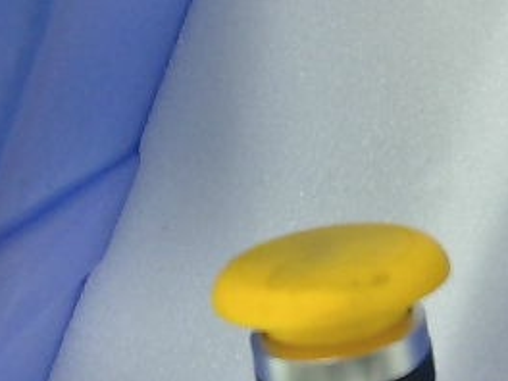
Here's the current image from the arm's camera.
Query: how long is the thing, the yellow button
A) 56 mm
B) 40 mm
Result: B
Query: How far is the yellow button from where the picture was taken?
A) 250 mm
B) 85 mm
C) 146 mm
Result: C
